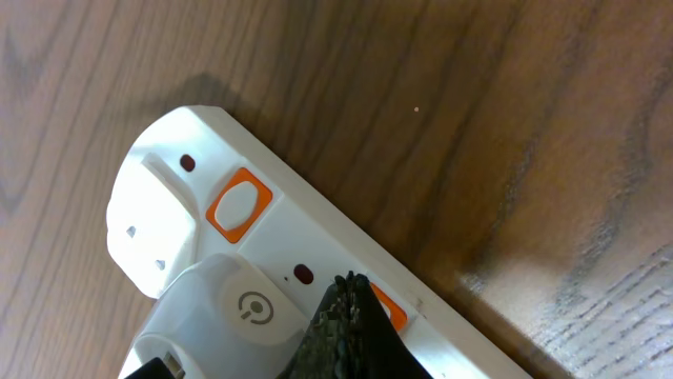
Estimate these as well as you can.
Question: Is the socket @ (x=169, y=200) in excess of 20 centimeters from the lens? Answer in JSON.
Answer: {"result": false}

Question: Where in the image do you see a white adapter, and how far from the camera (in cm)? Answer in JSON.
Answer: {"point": [237, 317], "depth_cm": 7.9}

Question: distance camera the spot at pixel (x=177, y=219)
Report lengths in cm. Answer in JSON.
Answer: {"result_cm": 11.6}

